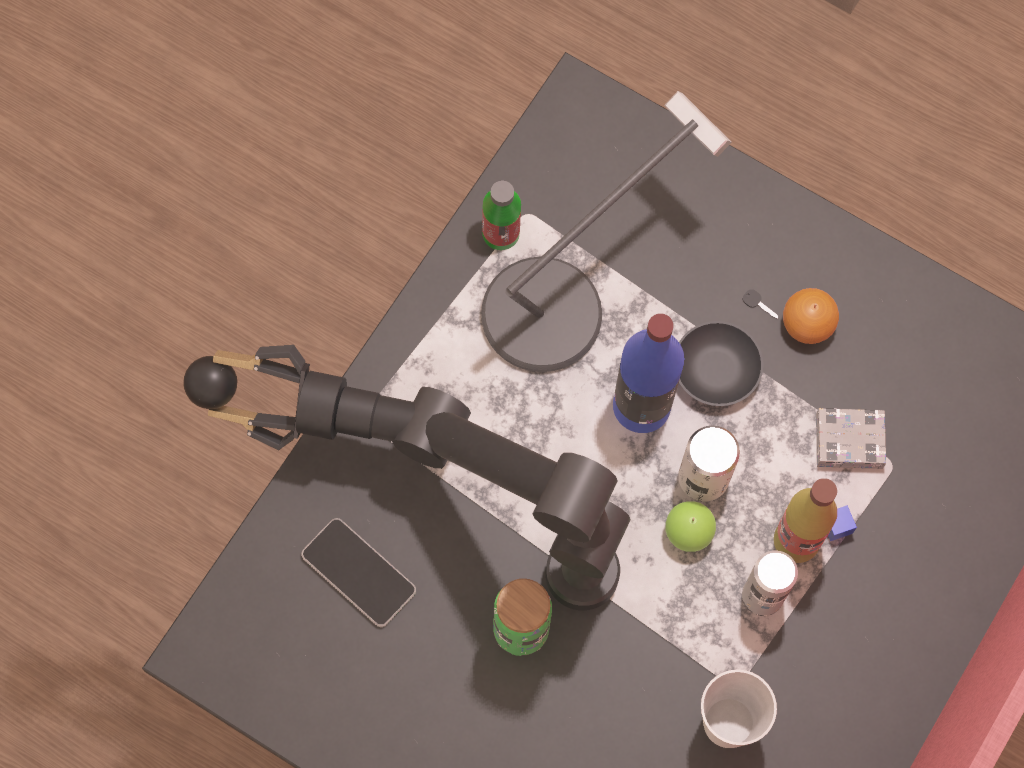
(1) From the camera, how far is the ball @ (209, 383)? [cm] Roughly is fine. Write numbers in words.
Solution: two hundred seventy centimetres
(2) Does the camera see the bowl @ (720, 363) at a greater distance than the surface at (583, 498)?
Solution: yes
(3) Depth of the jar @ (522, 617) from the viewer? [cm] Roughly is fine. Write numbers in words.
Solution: two hundred sixty-one centimetres
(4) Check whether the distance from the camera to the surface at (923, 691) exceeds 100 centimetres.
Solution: yes
